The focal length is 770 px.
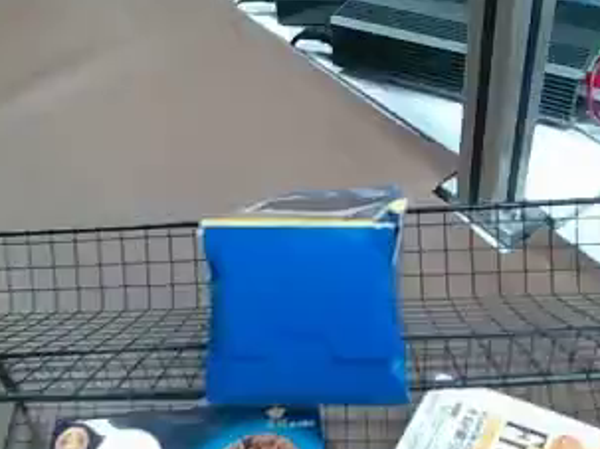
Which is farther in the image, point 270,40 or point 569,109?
point 270,40

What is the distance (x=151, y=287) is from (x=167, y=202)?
0.319ft

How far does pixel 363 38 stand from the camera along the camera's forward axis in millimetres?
746

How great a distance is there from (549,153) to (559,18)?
141 millimetres

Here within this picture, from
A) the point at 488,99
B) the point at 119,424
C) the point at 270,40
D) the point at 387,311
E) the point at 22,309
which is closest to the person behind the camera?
the point at 387,311

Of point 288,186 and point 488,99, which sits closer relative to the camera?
point 488,99

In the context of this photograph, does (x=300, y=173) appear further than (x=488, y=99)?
Yes

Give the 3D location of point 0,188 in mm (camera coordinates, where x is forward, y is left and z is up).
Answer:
(695, 276, 33)

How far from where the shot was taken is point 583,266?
1.880 feet

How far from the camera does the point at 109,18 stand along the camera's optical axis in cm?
89.9

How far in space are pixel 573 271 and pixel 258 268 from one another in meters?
0.412

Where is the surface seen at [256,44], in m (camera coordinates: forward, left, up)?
(0.825, 0.047, 0.193)

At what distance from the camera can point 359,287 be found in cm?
21.4

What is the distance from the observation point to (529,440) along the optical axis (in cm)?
42.5

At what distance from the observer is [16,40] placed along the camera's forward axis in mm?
887

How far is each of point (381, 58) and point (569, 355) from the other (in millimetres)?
356

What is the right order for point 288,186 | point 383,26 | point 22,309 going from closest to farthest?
point 22,309 → point 288,186 → point 383,26

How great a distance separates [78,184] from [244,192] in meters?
0.156

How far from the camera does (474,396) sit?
1.482 ft

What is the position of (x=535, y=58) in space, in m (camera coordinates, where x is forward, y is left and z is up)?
(0.513, -0.155, 0.110)

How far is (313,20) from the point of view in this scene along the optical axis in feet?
2.759

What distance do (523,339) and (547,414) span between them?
3.61 inches

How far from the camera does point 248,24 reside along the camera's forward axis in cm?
85.7
